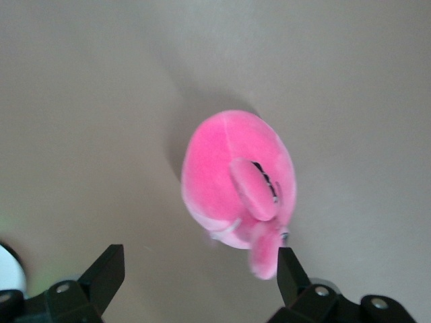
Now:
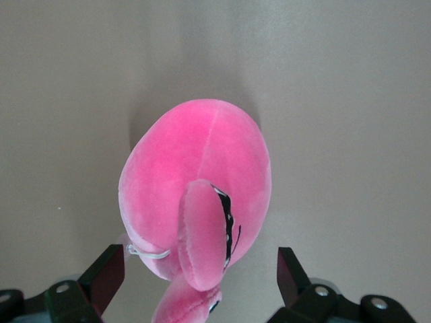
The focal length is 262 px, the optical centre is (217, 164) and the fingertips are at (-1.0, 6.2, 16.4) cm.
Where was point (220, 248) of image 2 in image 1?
[266, 188]
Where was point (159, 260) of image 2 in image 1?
[236, 229]
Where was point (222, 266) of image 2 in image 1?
[272, 200]
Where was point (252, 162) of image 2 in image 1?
[263, 139]
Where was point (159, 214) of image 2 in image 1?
[221, 198]
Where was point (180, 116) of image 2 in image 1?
[203, 134]
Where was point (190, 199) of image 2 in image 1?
[235, 169]
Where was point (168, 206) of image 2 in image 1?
[225, 190]
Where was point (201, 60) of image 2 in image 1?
[195, 93]
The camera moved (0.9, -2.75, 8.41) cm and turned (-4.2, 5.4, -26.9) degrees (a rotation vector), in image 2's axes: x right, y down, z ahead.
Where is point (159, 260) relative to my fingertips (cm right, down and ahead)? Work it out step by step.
Match in image 1: (236, 229)
Lens distortion: small
Corrected for the turn = (236, 229) rotated by (4.2, -5.4, 26.9) degrees = (185, 206)
Parallax in y = 206 − 260 = -54 px
Pixels from centre = 206 − 164 = 42 px
Depth = (focal length × move down − pixels from centre × move ahead) / parallax = (262 × (-2.75) − 42 × 8.41) / (-54) = (-720.5 − 353.22) / (-54) = -1073.72 / (-54) = 19.9 cm
Right of the camera = (x − centre x) × depth / focal length = (159 − 217) × 19.9 / 262 = -4.4 cm
Down from the camera = (y − centre y) × depth / focal length = (260 − 164) × 19.9 / 262 = 7.3 cm
Offset = (right, down, depth) − fingertips = (-4.4, 7.3, 19.9) − (-1.0, 6.2, 16.4) = (-3.4, 1.1, 3.5) cm
Between the fingers? no
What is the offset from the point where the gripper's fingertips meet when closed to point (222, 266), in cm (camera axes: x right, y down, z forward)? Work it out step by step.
Match in image 1: (272, 200)
Lens distortion: small
Corrected for the turn = (272, 200) rotated by (4.2, -5.4, 26.9) degrees = (230, 196)
Parallax in y = 196 − 266 = -70 px
Pixels from centre = 196 − 164 = 32 px
Depth = (focal length × move down − pixels from centre × move ahead) / parallax = (262 × (-2.75) − 32 × 8.41) / (-70) = (-720.5 − 269.12) / (-70) = -989.62 / (-70) = 14.1 cm
Right of the camera = (x − centre x) × depth / focal length = (222 − 217) × 14.1 / 262 = 0.3 cm
Down from the camera = (y − centre y) × depth / focal length = (266 − 164) × 14.1 / 262 = 5.5 cm
Offset = (right, down, depth) − fingertips = (0.3, 5.5, 14.1) − (-1.0, 6.2, 16.4) = (1.3, -0.7, -2.3) cm
Between the fingers? yes
